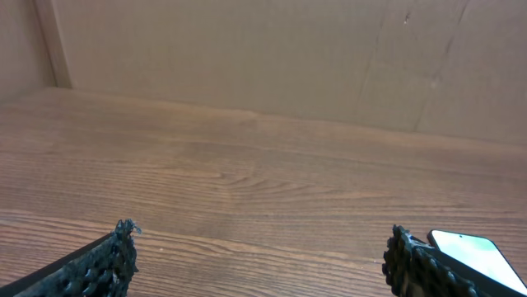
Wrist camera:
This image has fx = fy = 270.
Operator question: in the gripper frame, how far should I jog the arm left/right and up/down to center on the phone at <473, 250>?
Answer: right: 24.8 centimeters; down: 17.3 centimeters
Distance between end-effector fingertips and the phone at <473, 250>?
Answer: 34.1 centimeters
